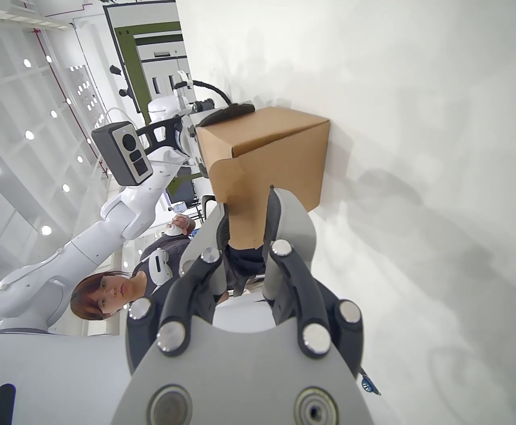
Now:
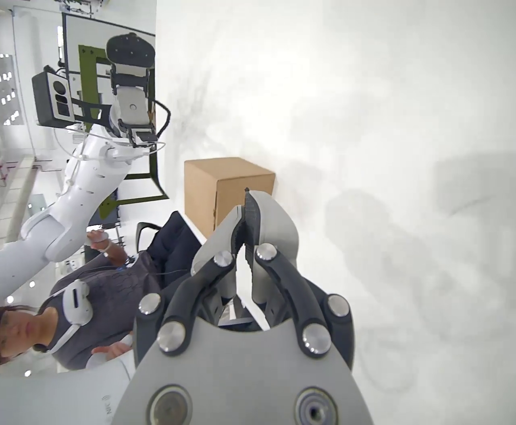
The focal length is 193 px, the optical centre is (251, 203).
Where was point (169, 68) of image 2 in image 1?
[188, 15]
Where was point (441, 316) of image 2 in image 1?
out of view
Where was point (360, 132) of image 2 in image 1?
out of view
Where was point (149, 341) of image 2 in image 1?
on the gripper
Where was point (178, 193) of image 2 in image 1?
hidden
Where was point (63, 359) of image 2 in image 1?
hidden
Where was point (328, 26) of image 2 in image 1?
out of view
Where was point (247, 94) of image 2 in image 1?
out of view
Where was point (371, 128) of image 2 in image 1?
out of view
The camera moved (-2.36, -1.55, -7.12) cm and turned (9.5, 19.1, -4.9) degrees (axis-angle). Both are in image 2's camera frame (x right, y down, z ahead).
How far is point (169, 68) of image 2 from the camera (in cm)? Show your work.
Match in image 1: (188, 15)
Lens distortion: too large to triangulate
Estimated depth: about 42.5 cm
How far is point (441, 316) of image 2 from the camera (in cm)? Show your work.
Match in image 1: out of view, so can't triangulate
Estimated depth: about 12.3 cm
